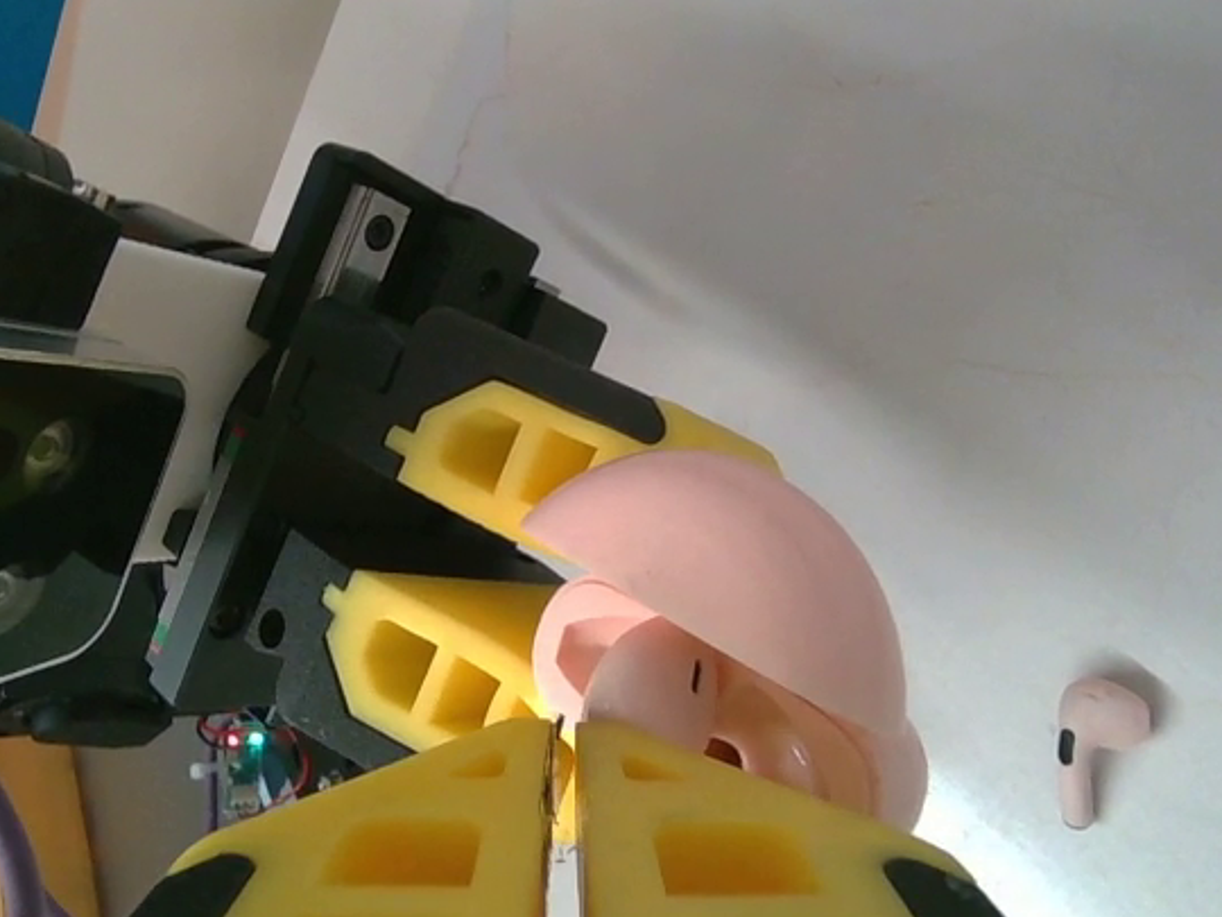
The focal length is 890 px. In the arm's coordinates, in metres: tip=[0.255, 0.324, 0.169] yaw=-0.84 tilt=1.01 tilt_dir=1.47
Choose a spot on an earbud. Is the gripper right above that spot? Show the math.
Earbud: pixel (1103, 714)
Going straight down, the gripper lands at: (1059, 694)
Error right in the image ≈ 0.007 m
Error up in the image ≈ -0.004 m
Image right, in the arm's axes = (cos(yaw), sin(yaw)) = (cos(-0.84), sin(-0.84)) = (0.667, -0.745)
Image up, in the arm's axes = (-sin(yaw), cos(yaw)) = (0.745, 0.667)
Move = error right × image right + error up × image up = 0.007 × (0.667, -0.745) + (-0.004) × (0.745, 0.667) = (0.002, -0.008) m
Target = tip + move = (0.255, 0.324) + (0.002, -0.008) = (0.257, 0.316) m
Length of the move = √(0.002² + (-0.008)²) = 0.008 m
Lined up (within 0.02 m)? 0.008 < 0.02, so yes
